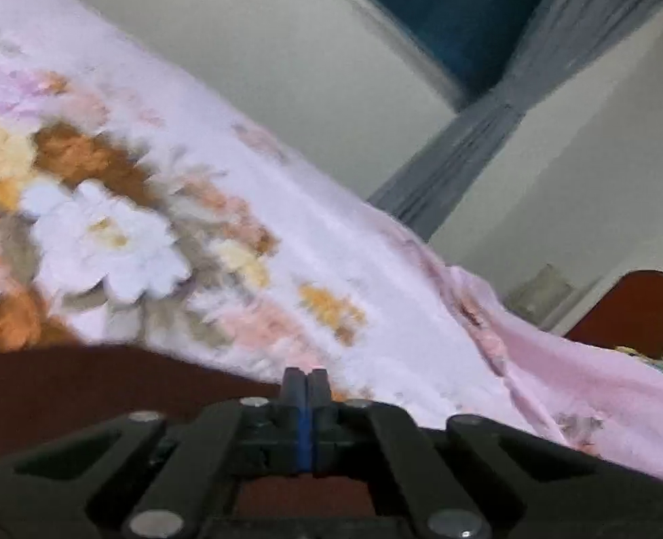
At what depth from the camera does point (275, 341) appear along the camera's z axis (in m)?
0.381

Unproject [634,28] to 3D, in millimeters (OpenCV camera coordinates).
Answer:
(1282, -998, 1662)

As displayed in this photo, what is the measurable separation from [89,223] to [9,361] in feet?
0.488

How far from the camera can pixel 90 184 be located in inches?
13.88

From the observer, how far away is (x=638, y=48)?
1.768 metres

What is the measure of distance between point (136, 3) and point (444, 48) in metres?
1.095

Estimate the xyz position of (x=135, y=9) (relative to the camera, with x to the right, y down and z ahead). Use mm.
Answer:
(-612, -819, 1356)

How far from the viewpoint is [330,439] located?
0.104m

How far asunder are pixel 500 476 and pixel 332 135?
5.721 ft

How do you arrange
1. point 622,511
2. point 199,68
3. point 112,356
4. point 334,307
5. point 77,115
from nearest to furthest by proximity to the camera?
point 622,511
point 112,356
point 77,115
point 334,307
point 199,68

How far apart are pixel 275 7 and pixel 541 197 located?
1.264 m

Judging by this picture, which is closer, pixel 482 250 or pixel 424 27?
pixel 424 27

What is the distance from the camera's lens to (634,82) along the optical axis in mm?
1782

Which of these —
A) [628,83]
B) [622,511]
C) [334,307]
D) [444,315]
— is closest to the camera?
[622,511]

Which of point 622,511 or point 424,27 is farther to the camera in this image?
point 424,27

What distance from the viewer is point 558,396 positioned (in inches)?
31.53

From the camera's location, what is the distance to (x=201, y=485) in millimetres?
70

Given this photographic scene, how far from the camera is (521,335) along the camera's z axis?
2.876 feet

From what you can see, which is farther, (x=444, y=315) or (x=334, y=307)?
(x=444, y=315)

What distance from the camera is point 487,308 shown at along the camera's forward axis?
3.100 ft

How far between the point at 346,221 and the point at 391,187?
1067 millimetres

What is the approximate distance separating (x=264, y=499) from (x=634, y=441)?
27.66 inches

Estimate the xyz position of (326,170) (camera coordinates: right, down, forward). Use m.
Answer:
(-0.019, -0.358, 1.800)
